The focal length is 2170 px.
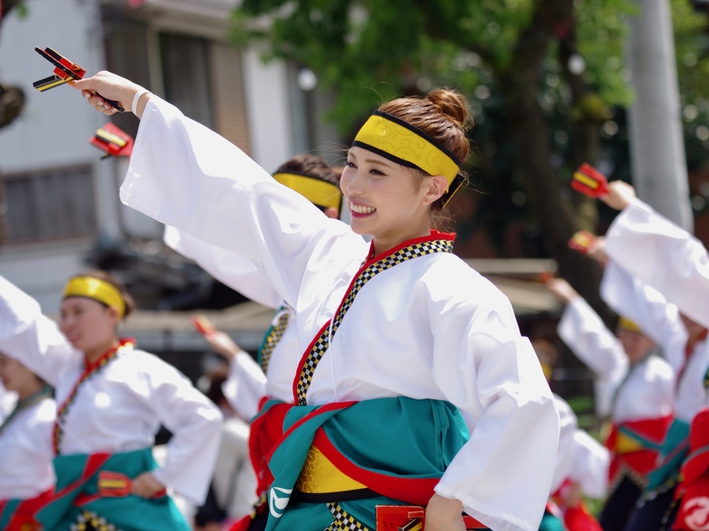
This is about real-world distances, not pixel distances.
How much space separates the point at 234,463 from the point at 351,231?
25.8 ft

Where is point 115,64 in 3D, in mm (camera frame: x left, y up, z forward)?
(2399, 2028, 21876)

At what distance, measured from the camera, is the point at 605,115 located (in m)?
18.3

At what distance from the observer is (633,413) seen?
12.0m

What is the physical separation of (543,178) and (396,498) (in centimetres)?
1290

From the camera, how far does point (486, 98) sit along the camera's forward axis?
2452 centimetres

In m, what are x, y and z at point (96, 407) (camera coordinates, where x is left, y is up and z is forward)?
(0.94, -0.52, 7.97)

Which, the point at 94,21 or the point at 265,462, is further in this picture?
the point at 94,21

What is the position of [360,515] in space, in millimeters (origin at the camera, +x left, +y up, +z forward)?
(-13, -543, 4715)

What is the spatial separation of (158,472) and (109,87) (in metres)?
3.13

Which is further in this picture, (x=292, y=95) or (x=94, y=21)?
(x=292, y=95)

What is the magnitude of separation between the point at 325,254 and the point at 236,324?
547 inches

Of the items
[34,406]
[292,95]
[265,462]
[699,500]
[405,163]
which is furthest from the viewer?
[292,95]

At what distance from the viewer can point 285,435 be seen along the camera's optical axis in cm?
493

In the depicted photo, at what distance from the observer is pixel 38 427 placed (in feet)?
30.2

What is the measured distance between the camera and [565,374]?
2099 cm

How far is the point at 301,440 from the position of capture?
4.81m

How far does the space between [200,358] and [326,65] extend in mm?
2707

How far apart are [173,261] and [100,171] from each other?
47.5 inches

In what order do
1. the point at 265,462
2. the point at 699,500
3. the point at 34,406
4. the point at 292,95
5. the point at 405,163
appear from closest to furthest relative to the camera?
the point at 405,163 → the point at 265,462 → the point at 699,500 → the point at 34,406 → the point at 292,95

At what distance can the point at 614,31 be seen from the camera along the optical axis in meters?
18.5

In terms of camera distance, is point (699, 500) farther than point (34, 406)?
No

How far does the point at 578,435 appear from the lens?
40.5 ft
